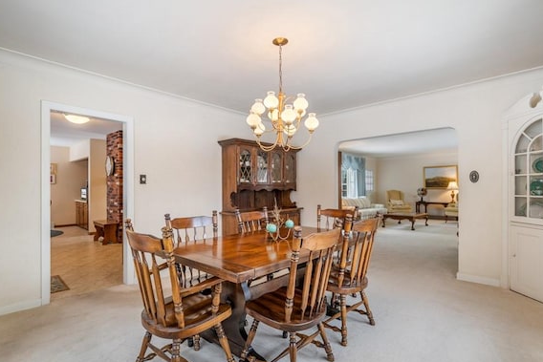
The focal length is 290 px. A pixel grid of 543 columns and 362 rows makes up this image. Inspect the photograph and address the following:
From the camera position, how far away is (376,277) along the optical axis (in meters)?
3.80

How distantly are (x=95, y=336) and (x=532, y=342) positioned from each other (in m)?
3.37

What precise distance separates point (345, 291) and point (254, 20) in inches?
84.3

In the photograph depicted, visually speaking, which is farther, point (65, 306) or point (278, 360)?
point (65, 306)

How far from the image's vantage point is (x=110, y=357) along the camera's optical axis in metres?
1.97

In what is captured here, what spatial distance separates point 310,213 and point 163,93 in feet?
10.2

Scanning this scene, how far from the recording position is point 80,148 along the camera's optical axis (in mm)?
8063

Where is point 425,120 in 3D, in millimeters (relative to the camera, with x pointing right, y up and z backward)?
(2088, 813, -4033)

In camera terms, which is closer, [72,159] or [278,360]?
[278,360]

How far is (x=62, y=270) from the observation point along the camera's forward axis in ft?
13.3

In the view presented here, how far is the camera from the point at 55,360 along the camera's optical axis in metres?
1.93

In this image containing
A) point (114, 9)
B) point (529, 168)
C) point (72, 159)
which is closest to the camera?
point (114, 9)

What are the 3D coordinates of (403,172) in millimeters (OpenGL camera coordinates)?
(5264, 333, -11779)

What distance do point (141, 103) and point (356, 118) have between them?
10.4 ft

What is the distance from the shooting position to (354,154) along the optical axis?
10907mm

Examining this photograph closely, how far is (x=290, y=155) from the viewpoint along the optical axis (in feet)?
17.5

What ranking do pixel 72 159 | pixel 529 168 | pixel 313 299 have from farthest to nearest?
1. pixel 72 159
2. pixel 529 168
3. pixel 313 299

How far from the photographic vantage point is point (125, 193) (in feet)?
11.6

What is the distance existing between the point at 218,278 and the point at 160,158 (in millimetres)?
2517

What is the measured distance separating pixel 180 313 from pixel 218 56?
230 cm

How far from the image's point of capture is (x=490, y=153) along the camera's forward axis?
11.7 ft

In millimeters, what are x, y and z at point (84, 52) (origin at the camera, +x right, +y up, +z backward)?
(-1737, 1196, -2690)

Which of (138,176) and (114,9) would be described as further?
(138,176)
